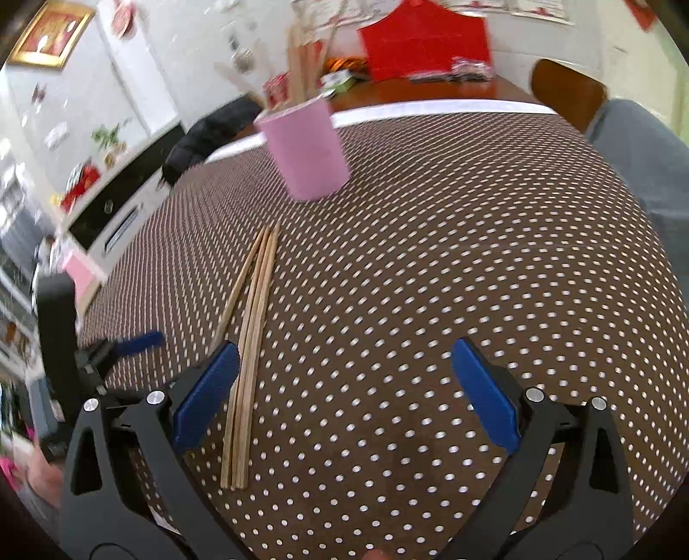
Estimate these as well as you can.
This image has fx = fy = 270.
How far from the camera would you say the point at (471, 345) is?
95mm or so.
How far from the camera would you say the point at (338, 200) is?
286mm or so.
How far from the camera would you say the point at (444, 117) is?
371mm or so.
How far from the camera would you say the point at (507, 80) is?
519mm or so.
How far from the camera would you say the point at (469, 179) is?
249mm or so.
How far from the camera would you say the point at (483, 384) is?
77mm or so.
